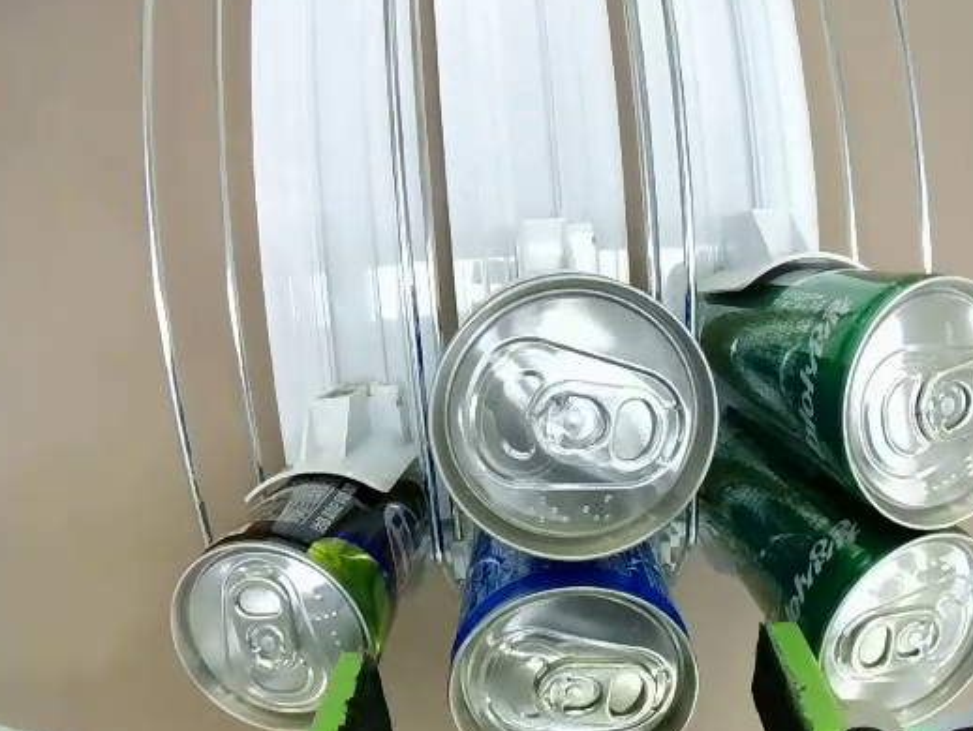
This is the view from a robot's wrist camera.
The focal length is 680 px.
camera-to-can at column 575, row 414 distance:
11.7 centimetres
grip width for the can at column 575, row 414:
5.0 centimetres
